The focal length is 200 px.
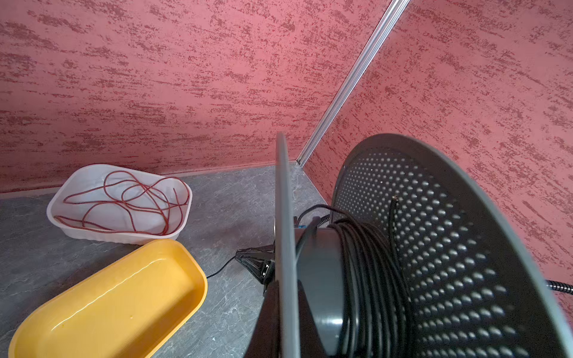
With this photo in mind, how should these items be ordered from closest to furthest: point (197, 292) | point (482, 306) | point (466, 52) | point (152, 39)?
1. point (482, 306)
2. point (152, 39)
3. point (197, 292)
4. point (466, 52)

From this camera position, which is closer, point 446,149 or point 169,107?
point 169,107

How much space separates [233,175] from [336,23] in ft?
1.789

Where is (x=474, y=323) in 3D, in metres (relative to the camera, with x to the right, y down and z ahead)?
(0.064, 0.046, 0.068)

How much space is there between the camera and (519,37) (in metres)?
0.471

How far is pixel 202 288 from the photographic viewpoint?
1.372 feet

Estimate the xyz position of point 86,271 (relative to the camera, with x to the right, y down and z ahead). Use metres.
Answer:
(-0.391, 0.174, 0.399)

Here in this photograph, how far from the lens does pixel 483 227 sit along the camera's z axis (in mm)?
65

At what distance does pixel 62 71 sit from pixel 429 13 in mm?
885

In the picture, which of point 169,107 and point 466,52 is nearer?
point 169,107

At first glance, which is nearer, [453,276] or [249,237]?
[453,276]

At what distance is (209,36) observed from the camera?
419mm

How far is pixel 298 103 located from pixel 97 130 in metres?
0.563

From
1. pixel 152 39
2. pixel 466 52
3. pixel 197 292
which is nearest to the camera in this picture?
pixel 152 39

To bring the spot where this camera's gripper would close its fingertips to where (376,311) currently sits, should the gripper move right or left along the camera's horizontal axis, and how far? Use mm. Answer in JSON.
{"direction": "right", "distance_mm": 46}

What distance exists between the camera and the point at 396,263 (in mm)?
107

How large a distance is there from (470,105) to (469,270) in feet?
2.245

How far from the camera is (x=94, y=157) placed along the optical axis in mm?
478

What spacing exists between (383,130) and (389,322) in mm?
731

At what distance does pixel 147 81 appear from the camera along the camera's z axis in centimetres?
41.9

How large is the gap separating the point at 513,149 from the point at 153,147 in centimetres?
92.1

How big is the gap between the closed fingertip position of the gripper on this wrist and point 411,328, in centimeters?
6.3

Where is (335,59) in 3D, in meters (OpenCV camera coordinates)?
(0.169, -0.365, 0.663)

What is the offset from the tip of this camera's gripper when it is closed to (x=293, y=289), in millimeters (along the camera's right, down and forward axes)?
(4, -17, -28)

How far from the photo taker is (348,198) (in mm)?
170

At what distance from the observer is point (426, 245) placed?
8.9 cm

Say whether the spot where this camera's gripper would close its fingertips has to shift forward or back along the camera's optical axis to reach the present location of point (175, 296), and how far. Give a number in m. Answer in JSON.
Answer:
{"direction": "forward", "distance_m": 0.338}
